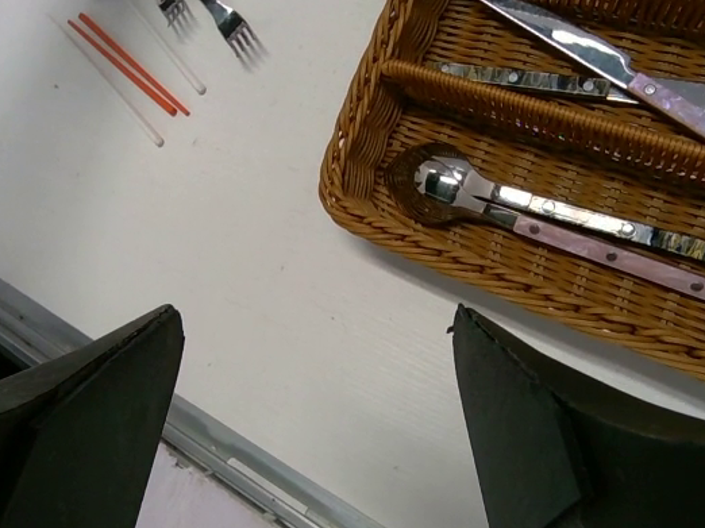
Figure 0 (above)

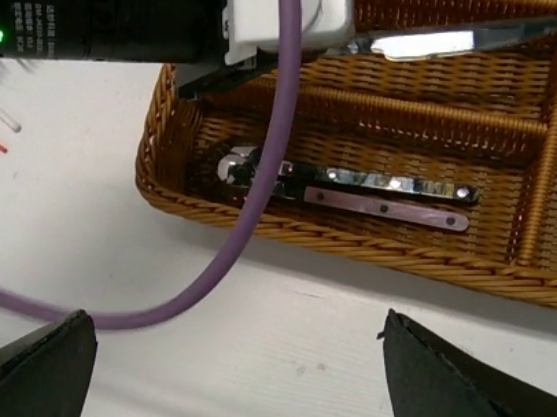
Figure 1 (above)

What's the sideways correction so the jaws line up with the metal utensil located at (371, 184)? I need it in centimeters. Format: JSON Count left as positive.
{"left_cm": -8.4}

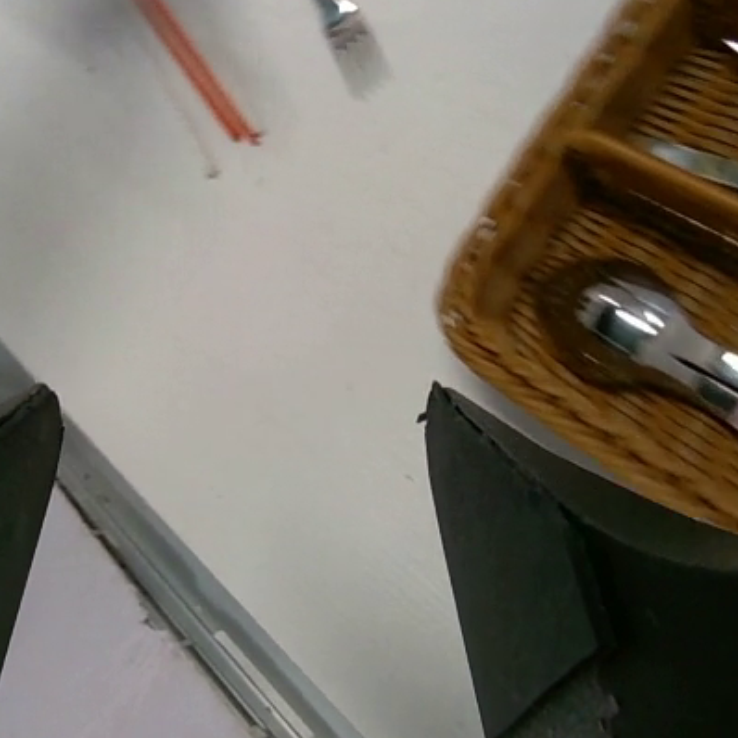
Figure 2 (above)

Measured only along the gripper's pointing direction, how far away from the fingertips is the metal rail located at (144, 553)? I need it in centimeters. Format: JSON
{"value_cm": 8.7}

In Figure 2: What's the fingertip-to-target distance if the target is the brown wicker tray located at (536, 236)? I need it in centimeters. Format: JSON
{"value_cm": 22.9}

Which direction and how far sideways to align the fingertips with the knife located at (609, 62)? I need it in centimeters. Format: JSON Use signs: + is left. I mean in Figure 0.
{"left_cm": -17.2}

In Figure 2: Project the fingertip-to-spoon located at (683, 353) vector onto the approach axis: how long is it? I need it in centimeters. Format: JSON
{"value_cm": 9.7}

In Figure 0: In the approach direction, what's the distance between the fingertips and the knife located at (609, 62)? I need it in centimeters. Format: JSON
{"value_cm": 21.8}

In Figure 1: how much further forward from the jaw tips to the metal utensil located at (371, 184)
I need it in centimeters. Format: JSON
{"value_cm": 20.7}

